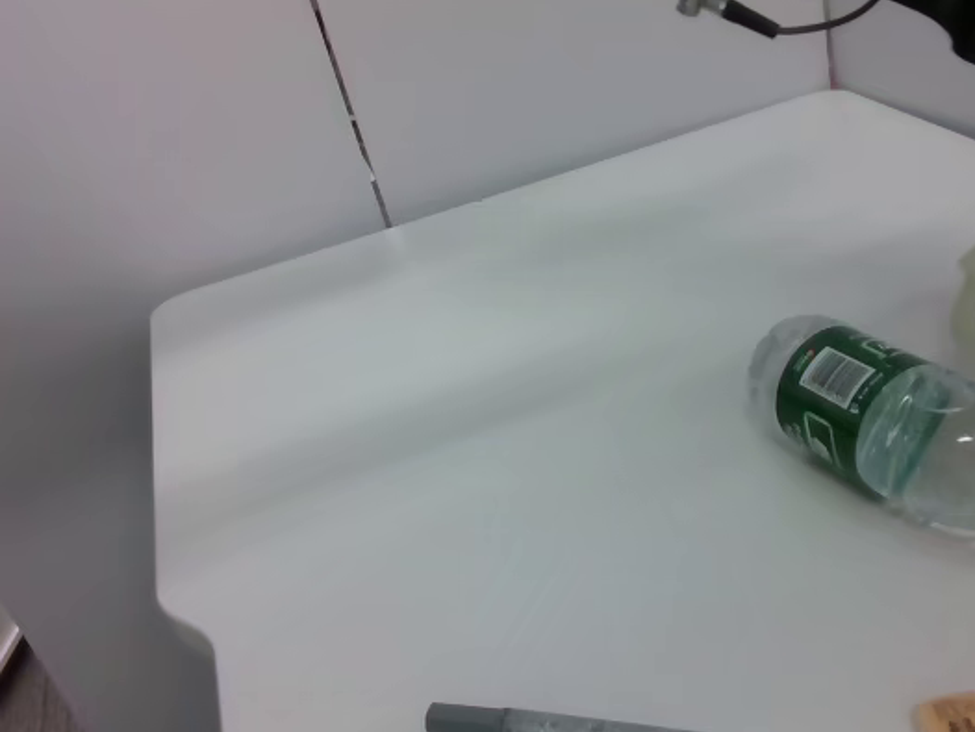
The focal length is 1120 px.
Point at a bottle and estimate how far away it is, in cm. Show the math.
Pixel: (903, 427)
Opposite edges: (903, 513), (966, 378)
Size in pixels = √((966 - 903)² + (513 - 378)²) = 149 px
Actual size ≈ 6.6 cm
Depth = focal length · actual size / size in pixels = 1120 · 6.6 / 149 = 49.6 cm
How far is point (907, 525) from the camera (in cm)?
48.5
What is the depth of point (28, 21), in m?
0.75
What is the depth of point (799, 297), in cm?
67.6
